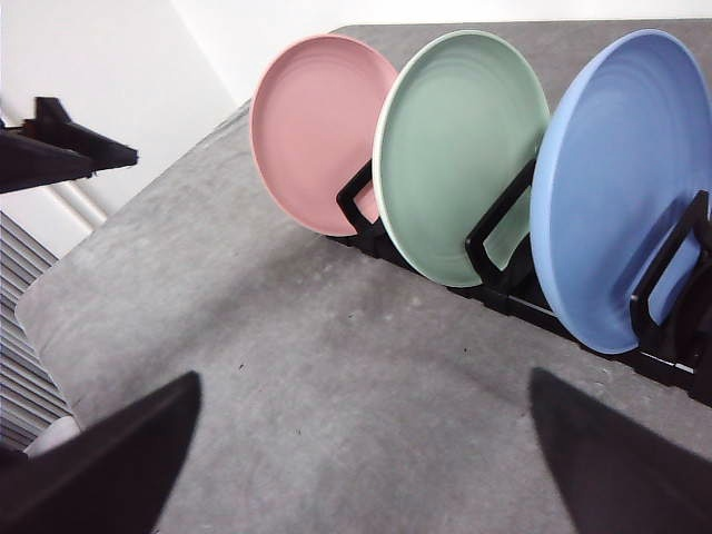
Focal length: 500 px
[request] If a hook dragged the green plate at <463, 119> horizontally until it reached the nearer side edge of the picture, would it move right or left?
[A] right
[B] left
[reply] A
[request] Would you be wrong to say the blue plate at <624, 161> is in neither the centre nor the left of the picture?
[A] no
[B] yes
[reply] A
